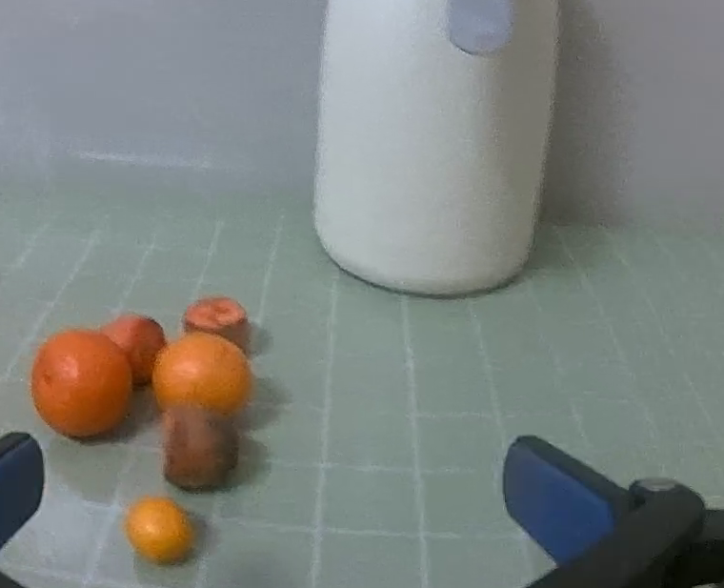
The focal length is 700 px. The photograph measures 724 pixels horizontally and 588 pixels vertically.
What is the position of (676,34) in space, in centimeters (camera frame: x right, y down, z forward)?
(22.0, -17.3, 43.1)

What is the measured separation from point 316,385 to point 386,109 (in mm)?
136

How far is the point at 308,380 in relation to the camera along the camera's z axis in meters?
0.313

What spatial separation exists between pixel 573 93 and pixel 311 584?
365mm

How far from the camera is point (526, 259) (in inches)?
15.88

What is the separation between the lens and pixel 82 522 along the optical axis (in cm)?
22.8

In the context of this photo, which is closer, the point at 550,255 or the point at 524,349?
the point at 524,349

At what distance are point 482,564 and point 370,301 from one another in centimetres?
17.4

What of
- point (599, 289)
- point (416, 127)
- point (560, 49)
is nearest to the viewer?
point (416, 127)

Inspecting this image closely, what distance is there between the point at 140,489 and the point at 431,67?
8.81 inches

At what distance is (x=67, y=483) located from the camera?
0.243m

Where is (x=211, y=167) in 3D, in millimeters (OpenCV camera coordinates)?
(-104, -88, 483)

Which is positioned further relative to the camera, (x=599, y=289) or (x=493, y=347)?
(x=599, y=289)

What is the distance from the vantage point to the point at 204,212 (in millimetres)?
454

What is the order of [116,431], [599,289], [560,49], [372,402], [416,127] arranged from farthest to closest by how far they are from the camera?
[560,49], [599,289], [416,127], [372,402], [116,431]

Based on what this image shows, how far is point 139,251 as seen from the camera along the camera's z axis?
1.328 feet

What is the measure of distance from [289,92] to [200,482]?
297 millimetres

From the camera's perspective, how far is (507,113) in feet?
1.103

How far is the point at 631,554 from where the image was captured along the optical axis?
0.074m

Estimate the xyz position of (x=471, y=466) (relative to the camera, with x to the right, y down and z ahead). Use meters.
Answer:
(0.043, 0.067, 0.272)

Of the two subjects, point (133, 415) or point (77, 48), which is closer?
point (133, 415)

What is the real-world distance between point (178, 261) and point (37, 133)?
180 millimetres

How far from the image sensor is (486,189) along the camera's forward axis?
13.95 inches
